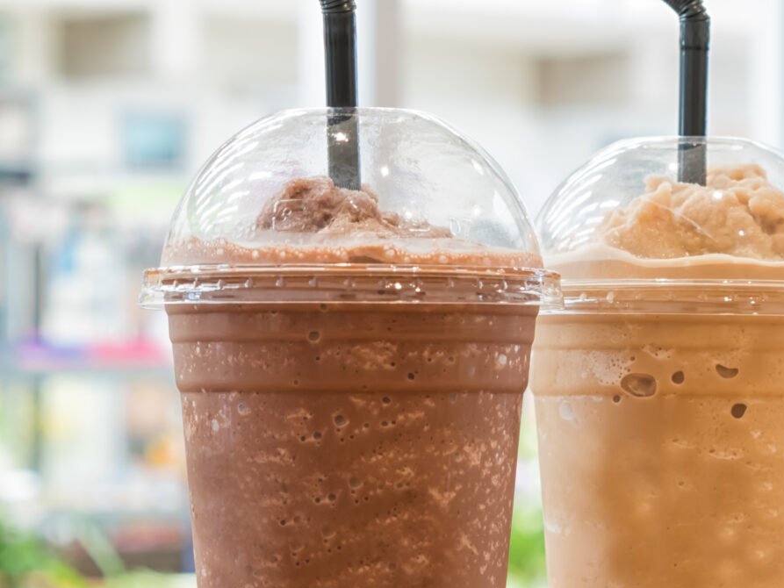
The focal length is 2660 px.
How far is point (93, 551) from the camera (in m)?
1.65
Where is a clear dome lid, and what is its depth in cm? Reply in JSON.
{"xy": [347, 218], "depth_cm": 69.7}
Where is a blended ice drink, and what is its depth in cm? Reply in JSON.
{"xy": [348, 448], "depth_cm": 68.3}
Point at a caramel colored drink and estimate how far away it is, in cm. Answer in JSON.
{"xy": [688, 496], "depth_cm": 74.5}
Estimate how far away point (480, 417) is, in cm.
69.7
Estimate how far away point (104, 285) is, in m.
1.65
